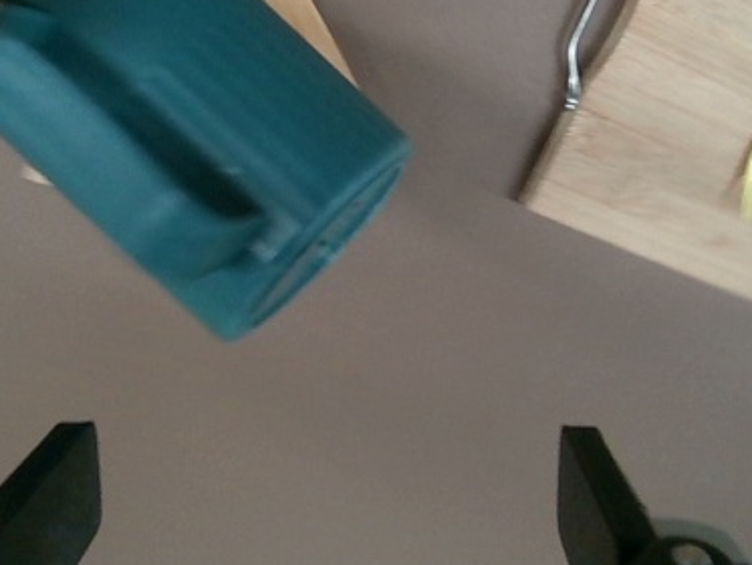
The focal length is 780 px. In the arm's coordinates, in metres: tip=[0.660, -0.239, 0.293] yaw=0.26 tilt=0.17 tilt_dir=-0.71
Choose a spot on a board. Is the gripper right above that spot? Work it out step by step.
Board: pixel (696, 71)
Spot straight below the gripper: (310, 171)
Error right in the picture ≈ 0.218 m
Error up in the picture ≈ 0.053 m
Picture right, in the arm's axes = (cos(yaw), sin(yaw)) = (cos(0.26), sin(0.26)) = (0.966, 0.257)
Picture up, in the arm's axes = (-sin(yaw), cos(yaw)) = (-0.257, 0.966)
Move = error right · picture right + error up · picture up = 0.218 · (0.966, 0.257) + 0.053 · (-0.257, 0.966) = (0.197, 0.107) m
New position = tip + move = (0.660, -0.239) + (0.197, 0.107) = (0.857, -0.132) m
Length of the move = √(0.197² + 0.107²) = 0.224 m
Lined up (within 0.02 m)? 0.224 ≥ 0.02, so no
